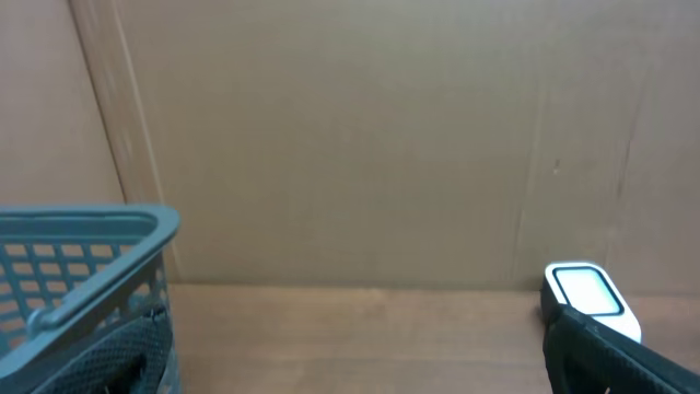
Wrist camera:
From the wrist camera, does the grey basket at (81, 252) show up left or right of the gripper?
left
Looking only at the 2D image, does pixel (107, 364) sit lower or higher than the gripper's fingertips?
lower
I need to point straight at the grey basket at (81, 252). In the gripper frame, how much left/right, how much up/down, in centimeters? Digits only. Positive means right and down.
[-29.7, 15.1]
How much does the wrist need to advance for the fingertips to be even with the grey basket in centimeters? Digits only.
24.9
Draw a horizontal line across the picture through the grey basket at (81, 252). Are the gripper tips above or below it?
below
